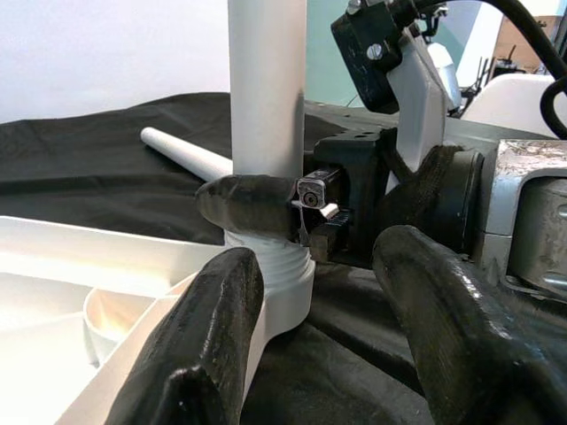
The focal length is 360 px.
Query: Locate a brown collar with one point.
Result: I'd need a view that shows the brown collar, and this one doesn't.
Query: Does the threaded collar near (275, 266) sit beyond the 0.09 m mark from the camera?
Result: Yep.
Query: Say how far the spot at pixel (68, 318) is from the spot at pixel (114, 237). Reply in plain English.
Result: 0.055 m
